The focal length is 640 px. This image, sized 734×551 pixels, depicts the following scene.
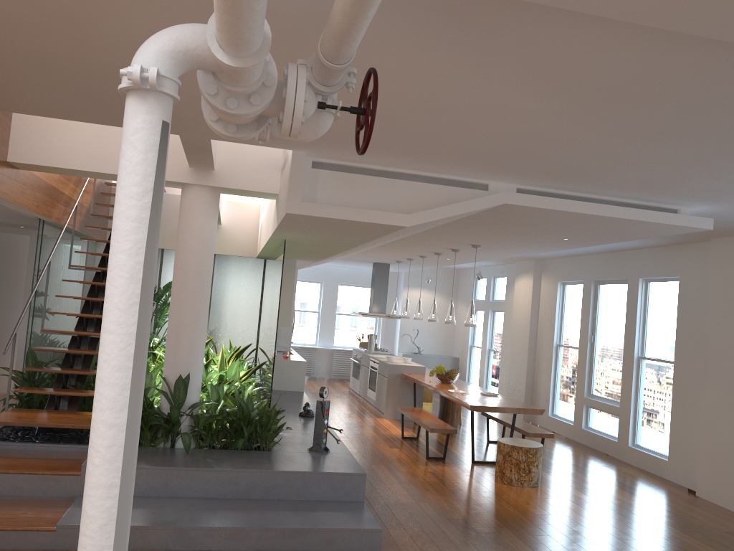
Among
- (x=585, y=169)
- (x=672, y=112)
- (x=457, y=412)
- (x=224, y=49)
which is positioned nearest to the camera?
(x=224, y=49)

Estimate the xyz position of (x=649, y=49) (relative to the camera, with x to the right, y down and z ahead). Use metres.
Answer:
(1.05, -0.84, 2.37)

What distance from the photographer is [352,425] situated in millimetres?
8942

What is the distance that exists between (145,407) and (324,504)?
1.71 metres

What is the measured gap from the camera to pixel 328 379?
14179mm

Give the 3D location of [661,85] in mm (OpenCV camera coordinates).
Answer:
(1246, -806, 2692)

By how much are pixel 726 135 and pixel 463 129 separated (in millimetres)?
1351

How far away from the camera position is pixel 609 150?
375cm

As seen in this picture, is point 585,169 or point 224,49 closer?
point 224,49

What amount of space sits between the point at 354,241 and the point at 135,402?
4492mm

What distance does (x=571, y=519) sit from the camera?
548 centimetres

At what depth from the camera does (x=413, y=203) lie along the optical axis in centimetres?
474

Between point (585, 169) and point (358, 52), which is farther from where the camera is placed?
point (585, 169)

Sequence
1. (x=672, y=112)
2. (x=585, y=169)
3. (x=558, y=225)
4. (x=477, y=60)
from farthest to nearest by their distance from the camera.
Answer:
(x=558, y=225), (x=585, y=169), (x=672, y=112), (x=477, y=60)

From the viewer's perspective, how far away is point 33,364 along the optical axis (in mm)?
6037

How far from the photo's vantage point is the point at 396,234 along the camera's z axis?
5.65 meters

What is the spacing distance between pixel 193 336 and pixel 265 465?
124 cm

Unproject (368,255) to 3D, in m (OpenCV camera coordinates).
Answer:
(0.02, -0.33, 10.64)

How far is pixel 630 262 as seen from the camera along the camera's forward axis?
27.4 feet

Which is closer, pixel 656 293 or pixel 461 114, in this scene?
pixel 461 114

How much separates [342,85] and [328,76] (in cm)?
11

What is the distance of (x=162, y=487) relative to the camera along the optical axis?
4657mm

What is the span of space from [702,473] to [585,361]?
271 centimetres
